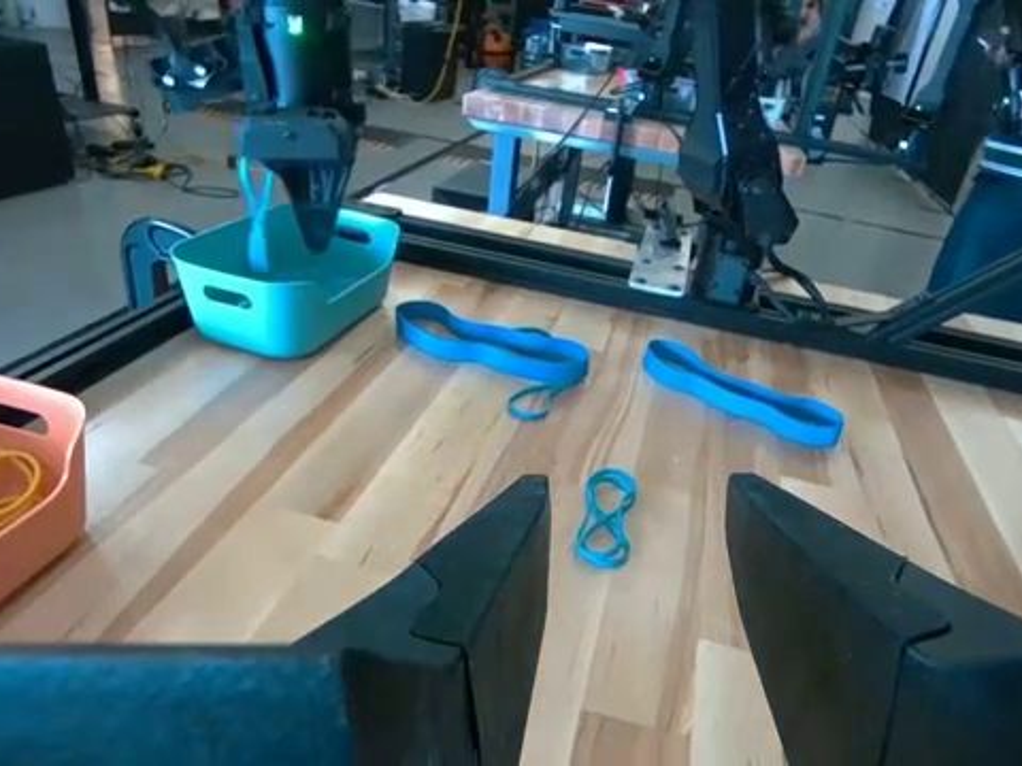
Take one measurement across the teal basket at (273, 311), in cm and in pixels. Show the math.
Physical size ≈ 15.4 cm
Opposite edges: (192, 314), (396, 246)
Size in pixels = √((396 - 192)² + (314 - 246)²) = 215 px
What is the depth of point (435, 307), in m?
0.523
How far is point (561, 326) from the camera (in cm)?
56.2
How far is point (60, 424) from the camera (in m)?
0.292
